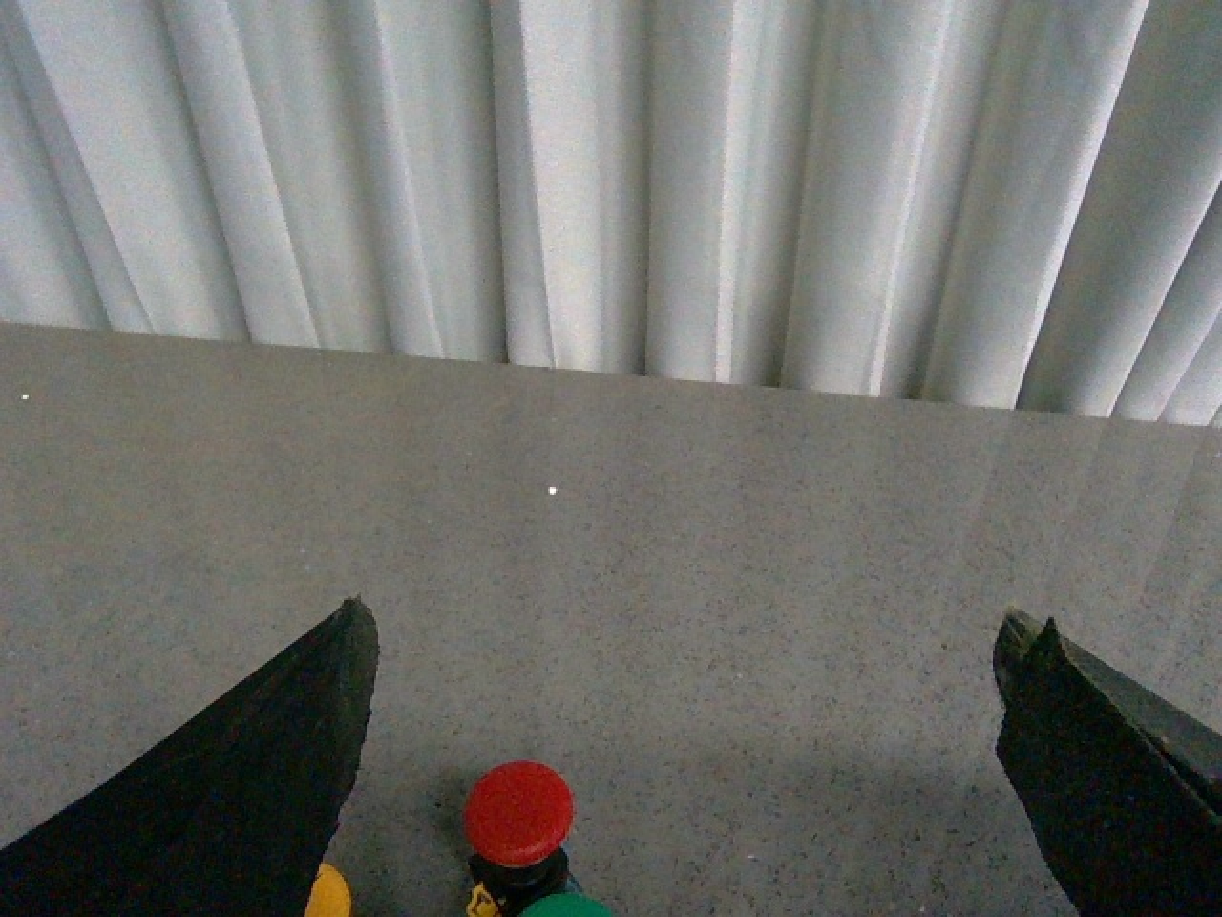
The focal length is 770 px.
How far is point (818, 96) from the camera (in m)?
0.591
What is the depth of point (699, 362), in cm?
70.8
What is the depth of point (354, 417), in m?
0.669
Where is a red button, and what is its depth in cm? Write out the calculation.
Location: (520, 807)
Endpoints: (502, 865), (535, 763)
Apparent size = √((535 − 502)² + (865 − 763)²) = 107 px
Actual size ≈ 3.5 cm
Depth = focal length × actual size ÷ apparent size = 770 × 3.5 ÷ 107 = 25.2 cm
